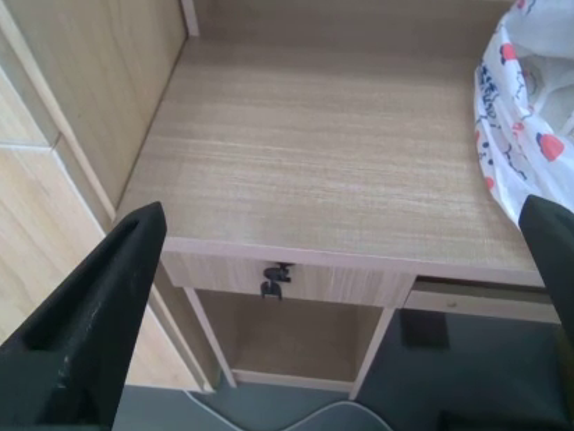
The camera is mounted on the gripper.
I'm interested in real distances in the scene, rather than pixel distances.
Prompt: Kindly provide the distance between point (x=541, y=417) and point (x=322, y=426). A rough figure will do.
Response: 501 mm

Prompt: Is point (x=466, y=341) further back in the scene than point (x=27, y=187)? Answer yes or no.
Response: yes

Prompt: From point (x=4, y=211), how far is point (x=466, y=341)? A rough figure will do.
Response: 1026 mm

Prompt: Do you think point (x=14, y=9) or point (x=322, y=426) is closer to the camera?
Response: point (x=14, y=9)

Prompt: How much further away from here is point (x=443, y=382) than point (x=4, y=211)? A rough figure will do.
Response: 603 mm

